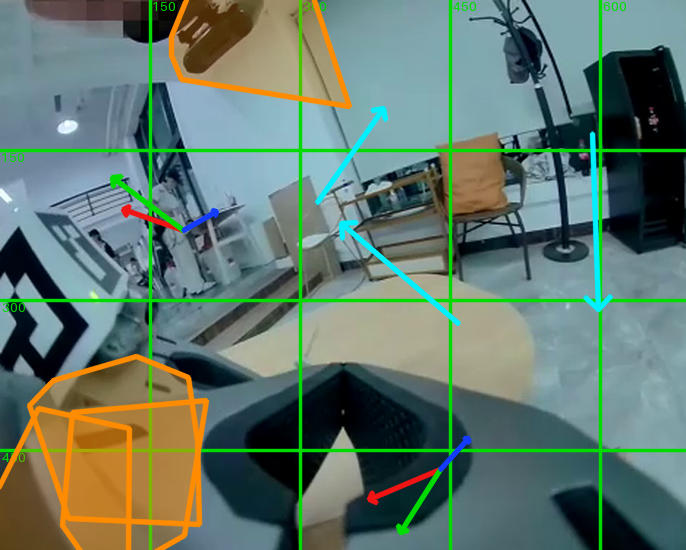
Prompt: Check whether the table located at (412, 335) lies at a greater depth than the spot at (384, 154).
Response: No

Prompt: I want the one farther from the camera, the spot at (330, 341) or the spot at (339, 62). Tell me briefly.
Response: The spot at (339, 62) is further.

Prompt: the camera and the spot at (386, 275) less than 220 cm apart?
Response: Yes

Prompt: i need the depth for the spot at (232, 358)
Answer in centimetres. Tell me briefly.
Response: Around 55 cm.

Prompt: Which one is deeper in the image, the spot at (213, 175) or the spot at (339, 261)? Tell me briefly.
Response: The spot at (213, 175) is deeper.

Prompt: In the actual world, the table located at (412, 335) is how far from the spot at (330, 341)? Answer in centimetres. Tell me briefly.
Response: About 18 cm apart.

